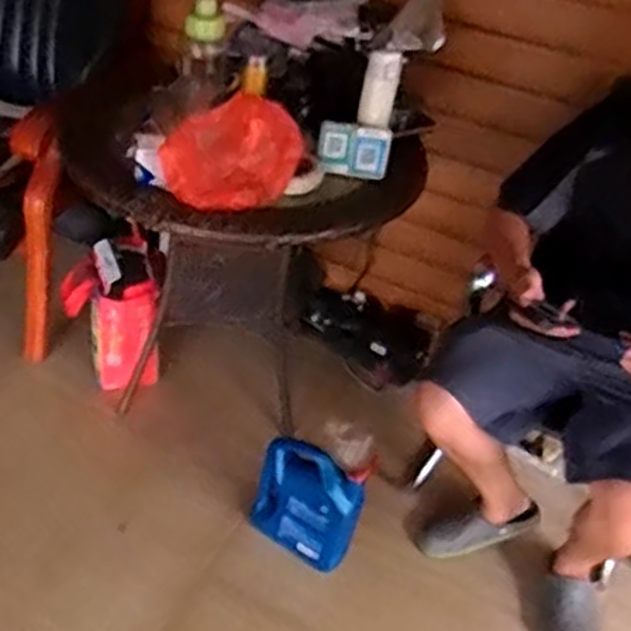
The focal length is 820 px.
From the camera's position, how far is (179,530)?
1.928 meters

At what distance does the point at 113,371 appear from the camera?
218.0 centimetres

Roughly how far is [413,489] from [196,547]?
577 mm

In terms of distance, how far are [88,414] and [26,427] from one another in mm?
166

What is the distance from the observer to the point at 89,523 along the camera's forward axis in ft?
6.036

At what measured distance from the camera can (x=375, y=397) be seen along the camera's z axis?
7.427 ft

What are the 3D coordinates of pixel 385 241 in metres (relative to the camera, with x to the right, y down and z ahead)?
(0.190, -0.201, 2.471)

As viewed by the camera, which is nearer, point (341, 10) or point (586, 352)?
point (586, 352)

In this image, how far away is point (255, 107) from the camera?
164.1 centimetres

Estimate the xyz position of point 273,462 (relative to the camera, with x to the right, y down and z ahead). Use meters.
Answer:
(-0.095, 0.336, 1.853)

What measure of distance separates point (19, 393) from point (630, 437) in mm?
1457

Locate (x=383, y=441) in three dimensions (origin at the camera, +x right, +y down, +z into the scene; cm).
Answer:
(17.8, 33.9, 220.7)

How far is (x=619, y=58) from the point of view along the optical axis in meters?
2.131

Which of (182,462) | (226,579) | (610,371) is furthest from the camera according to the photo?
(182,462)

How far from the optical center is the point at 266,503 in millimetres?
1921

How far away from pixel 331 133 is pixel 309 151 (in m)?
0.077

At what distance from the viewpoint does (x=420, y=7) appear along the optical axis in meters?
2.092

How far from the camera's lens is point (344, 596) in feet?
6.456

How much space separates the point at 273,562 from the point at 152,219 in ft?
2.888

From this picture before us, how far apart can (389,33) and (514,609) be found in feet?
4.505

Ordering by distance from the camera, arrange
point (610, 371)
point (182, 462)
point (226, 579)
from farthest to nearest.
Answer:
point (182, 462) > point (226, 579) > point (610, 371)

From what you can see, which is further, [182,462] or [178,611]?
[182,462]
